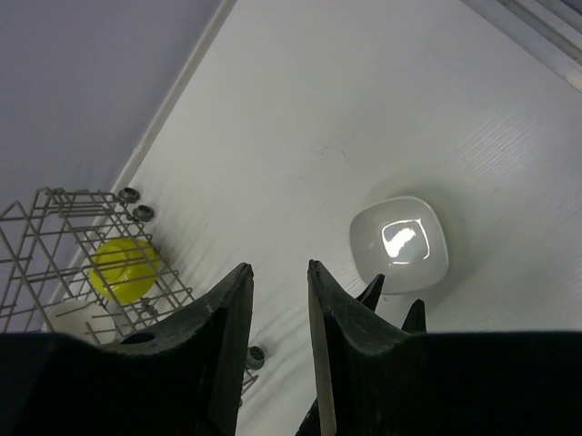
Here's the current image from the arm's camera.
depth of point (494, 262)
a: 37.3 centimeters
b: 77.9 centimeters
c: 53.9 centimeters
-> a
depth of point (487, 288)
a: 37.8 centimeters
b: 61.7 centimeters
c: 23.1 centimeters
-> a
depth of point (361, 213)
a: 67.7 centimeters
b: 44.5 centimeters
-> b
depth of point (361, 206)
a: 44.6 centimeters
b: 30.3 centimeters
-> a
depth of point (391, 300)
a: 90.6 centimeters
b: 20.9 centimeters
c: 43.5 centimeters
-> c
